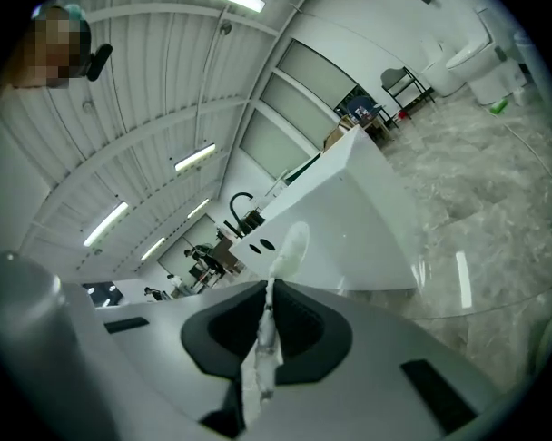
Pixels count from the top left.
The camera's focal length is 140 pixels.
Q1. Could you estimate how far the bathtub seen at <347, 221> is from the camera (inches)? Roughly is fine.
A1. about 15 in

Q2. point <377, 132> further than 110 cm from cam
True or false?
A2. true

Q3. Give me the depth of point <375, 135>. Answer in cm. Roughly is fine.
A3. about 195 cm

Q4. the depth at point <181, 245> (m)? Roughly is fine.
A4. about 4.83 m

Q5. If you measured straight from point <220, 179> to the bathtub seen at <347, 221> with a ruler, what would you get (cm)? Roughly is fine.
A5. about 614 cm

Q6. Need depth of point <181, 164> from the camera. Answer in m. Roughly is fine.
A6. about 2.55 m

